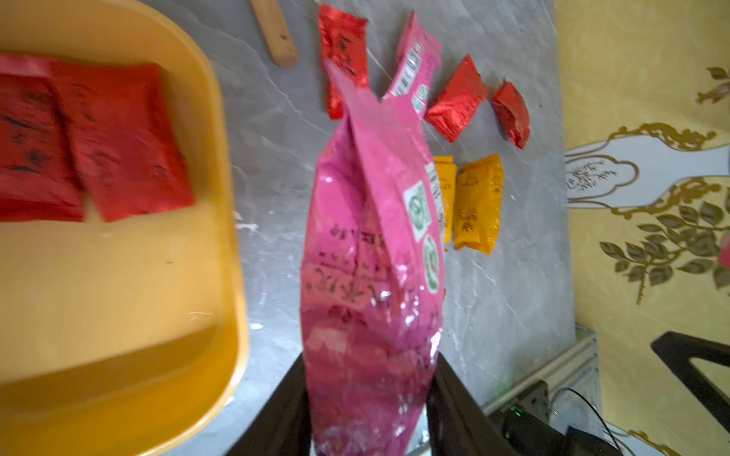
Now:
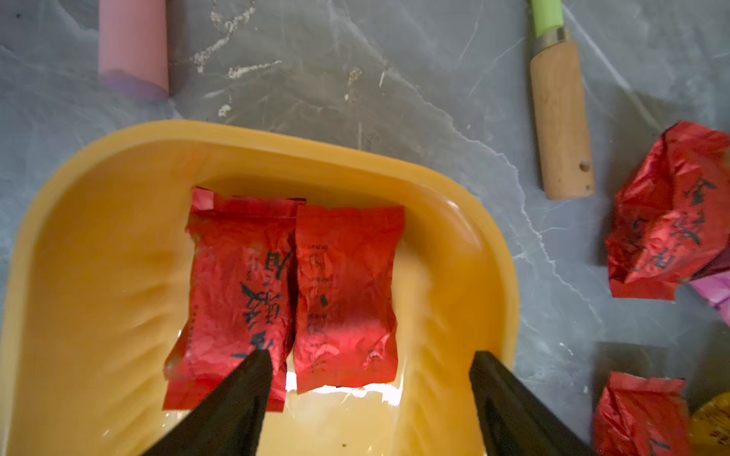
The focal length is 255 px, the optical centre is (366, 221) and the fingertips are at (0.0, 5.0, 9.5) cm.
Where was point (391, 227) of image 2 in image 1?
[146, 74]
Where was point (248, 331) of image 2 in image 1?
[20, 149]
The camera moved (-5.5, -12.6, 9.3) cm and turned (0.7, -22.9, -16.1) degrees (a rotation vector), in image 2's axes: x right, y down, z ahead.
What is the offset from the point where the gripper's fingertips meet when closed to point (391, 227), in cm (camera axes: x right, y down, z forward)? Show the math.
Same point in image 1: (146, 74)
Lens distortion: small, but non-square pixels can throw off triangulation
Estimated depth ≈ 13.0 cm
Right of the camera = (x - centre x) × depth / focal length = (391 - 366) × 13.0 / 255 = 1.3 cm
Down from the camera = (y - centre y) × depth / focal length = (227 - 221) × 13.0 / 255 = 0.3 cm
Offset = (right, down, depth) - fingertips = (1.3, 0.3, 13.0) - (0.0, 5.0, 9.5) = (1.3, -4.7, 3.5) cm
Between the fingers? no
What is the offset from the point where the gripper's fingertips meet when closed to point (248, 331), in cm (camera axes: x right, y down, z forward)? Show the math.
Same point in image 1: (20, 149)
Lens distortion: small
Without the rotation = (20, 149) rotated by (-0.7, 22.9, 16.1) degrees = (234, 120)
Shift in y = 120 - 331 = -211 px
Pixels from centre = 120 - 221 = -101 px
Depth = (focal length × move down - pixels from centre × move ahead) / shift = (255 × (-12.6) - (-101) × 9.3) / (-211) = (-3213 - (-939.3)) / (-211) = -2273.7 / (-211) = 10.8 cm
Right of the camera ≈ -5.0 cm
Down from the camera ≈ 4.4 cm
Offset = (right, down, depth) - fingertips = (-5.0, 4.4, 10.8) - (0.0, 5.0, 9.5) = (-5.0, -0.6, 1.3) cm
Between the fingers? no
